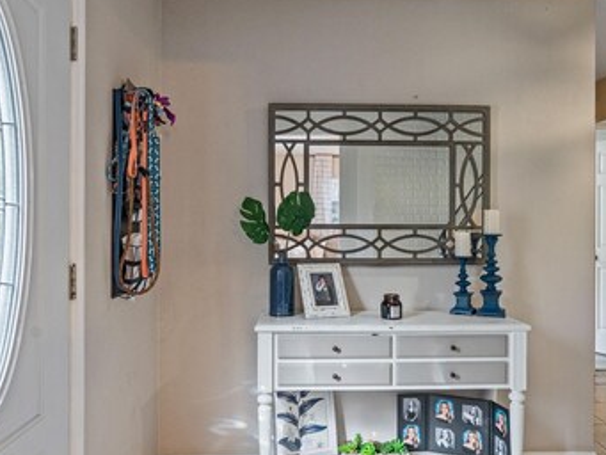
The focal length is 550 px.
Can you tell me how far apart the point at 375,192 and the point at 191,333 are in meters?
1.20

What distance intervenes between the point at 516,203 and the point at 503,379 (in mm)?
939

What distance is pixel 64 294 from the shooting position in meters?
1.73

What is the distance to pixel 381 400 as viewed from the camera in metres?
2.84

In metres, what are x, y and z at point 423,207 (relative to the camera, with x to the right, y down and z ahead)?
(0.63, -0.11, 2.83)

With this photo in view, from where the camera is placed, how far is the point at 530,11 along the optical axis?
287 centimetres

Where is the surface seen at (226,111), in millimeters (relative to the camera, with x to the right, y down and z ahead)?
(-394, -605, 2847)

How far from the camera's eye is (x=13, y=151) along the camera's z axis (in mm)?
1442

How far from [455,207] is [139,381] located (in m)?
1.78

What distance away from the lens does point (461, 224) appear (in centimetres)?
284

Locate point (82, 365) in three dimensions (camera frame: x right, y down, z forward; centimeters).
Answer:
(-73, 46, 183)

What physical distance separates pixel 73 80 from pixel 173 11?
4.03 feet

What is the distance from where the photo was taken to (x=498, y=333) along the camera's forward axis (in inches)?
97.5

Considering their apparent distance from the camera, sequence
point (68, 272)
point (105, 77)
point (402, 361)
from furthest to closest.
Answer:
point (402, 361), point (105, 77), point (68, 272)

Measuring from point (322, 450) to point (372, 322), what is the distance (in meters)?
0.72

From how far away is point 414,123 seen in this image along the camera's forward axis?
2.83m

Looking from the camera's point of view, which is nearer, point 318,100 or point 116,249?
point 116,249

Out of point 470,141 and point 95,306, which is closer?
point 95,306

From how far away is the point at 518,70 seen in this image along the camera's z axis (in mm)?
2865

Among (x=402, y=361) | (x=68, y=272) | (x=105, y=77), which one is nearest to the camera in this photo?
(x=68, y=272)

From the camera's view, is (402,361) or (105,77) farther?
(402,361)

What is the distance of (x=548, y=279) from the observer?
288 centimetres

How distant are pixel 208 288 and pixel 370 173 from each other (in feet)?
3.39
